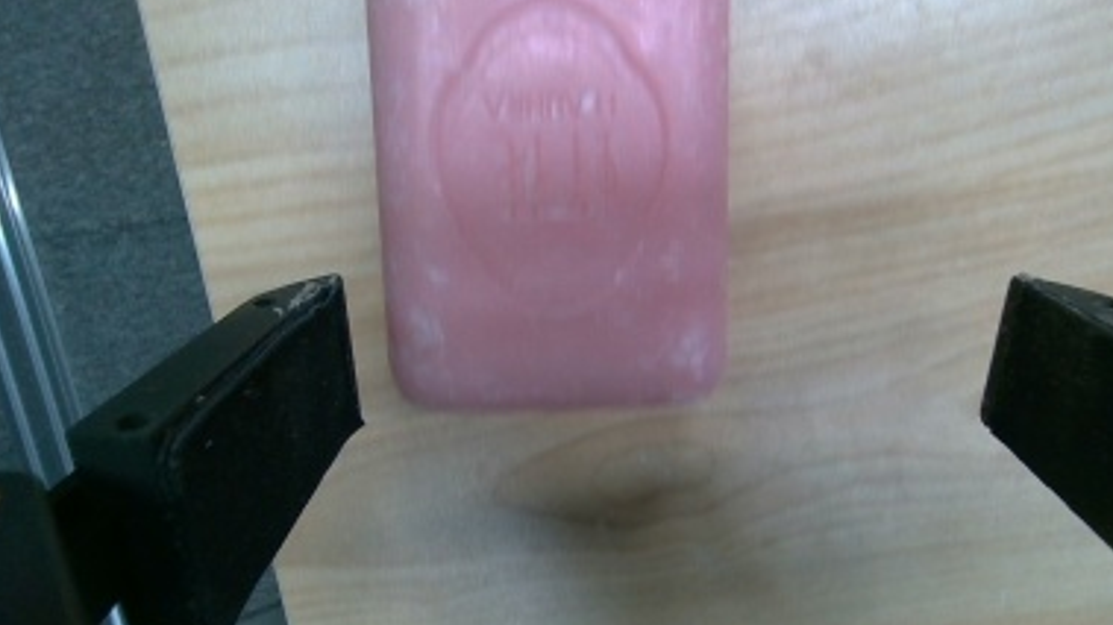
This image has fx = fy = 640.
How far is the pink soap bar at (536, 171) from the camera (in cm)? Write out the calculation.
True size ≈ 5.2 cm
Opposite edges: (377, 171), (726, 171)
Size in the image = 726 - 377 = 349 px
Depth = focal length · true size / size in the image = 640 · 5.2 / 349 = 9.5 cm
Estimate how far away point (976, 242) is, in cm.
12.3
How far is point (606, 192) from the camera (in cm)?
9.2
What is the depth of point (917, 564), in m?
0.13
